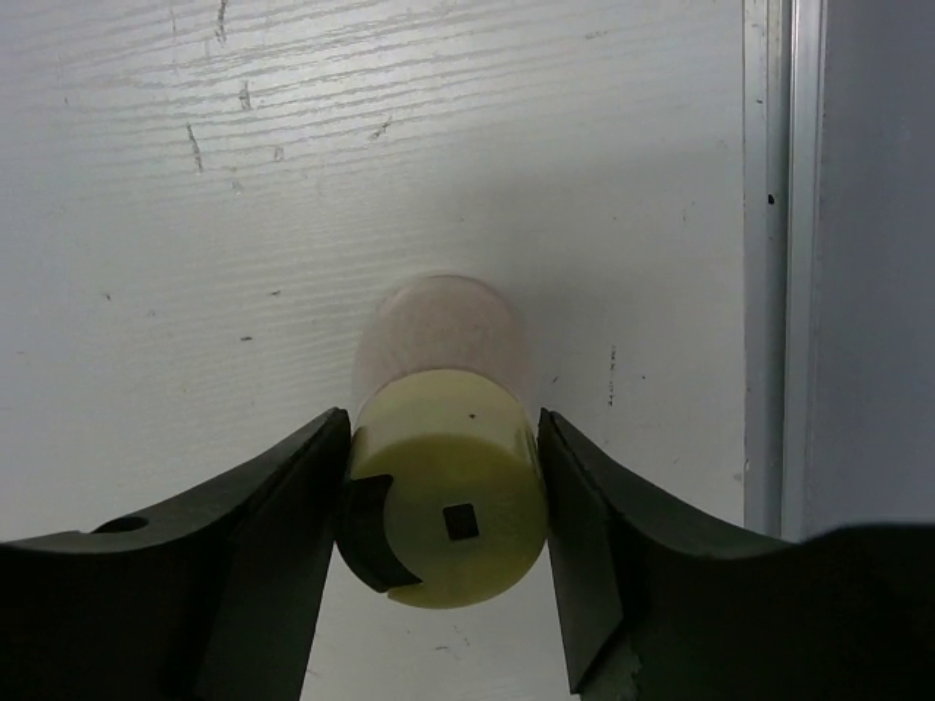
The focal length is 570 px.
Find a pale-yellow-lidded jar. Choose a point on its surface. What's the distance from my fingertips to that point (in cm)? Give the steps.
Where the fingertips would meet: at (443, 423), depth ≈ 14.9 cm
Pale-yellow-lidded jar: at (443, 526), depth ≈ 12.3 cm
Forward = object depth - fingertip depth = 12.3 - 14.9 = -2.6 cm
Right of the fingertips ≈ 0.1 cm
Down from the fingertips ≈ 1.9 cm
Total distance = sqrt(forward^2 + right^2 + down^2) = sqrt((-2.6)^2 + 0.1^2 + 1.9^2) = 3.2 cm
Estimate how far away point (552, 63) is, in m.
0.19
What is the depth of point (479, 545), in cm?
12.4
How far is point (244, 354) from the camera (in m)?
0.22
